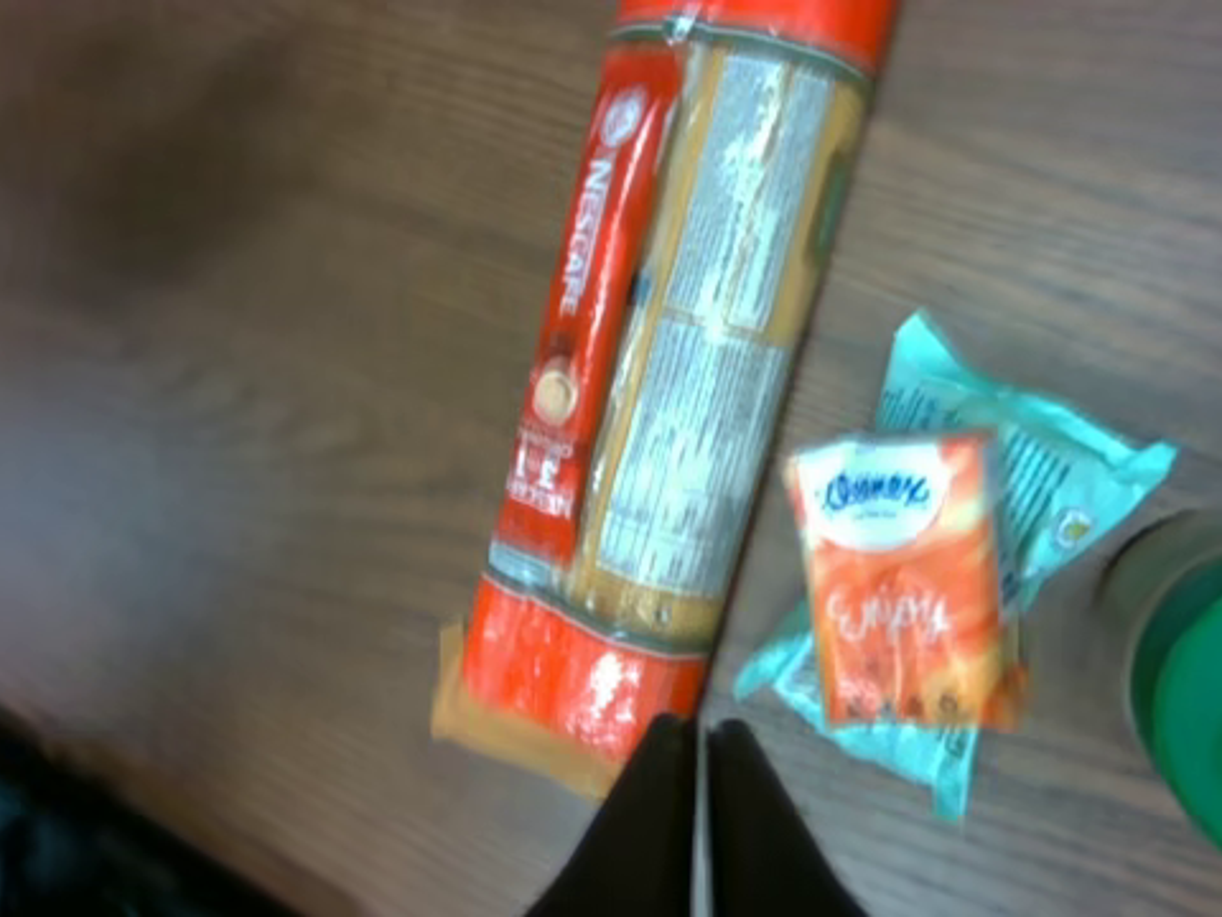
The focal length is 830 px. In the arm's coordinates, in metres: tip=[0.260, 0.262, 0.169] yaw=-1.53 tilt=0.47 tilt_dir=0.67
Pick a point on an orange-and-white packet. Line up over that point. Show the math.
Orange-and-white packet: pixel (892, 495)
Going straight down, the gripper lands at: (844, 570)
Gap right in the picture ≈ 0.012 m
Gap up in the picture ≈ 0.020 m
Picture right, in the arm's axes = (cos(yaw), sin(yaw)) = (cos(-1.53), sin(-1.53)) = (0.041, -0.999)
Picture up, in the arm's axes = (-sin(yaw), cos(yaw)) = (0.999, 0.041)
Move = gap right * picture right + gap up * picture up = 0.012 * (0.041, -0.999) + 0.020 * (0.999, 0.041) = (0.020, -0.011) m
New position = tip + move = (0.260, 0.262) + (0.020, -0.011) = (0.280, 0.251) m
Length of the move = sqrt(0.020^2 + (-0.011)^2) = 0.023 m
Lined up already (within 0.02 m)? 0.023 >= 0.02, so no
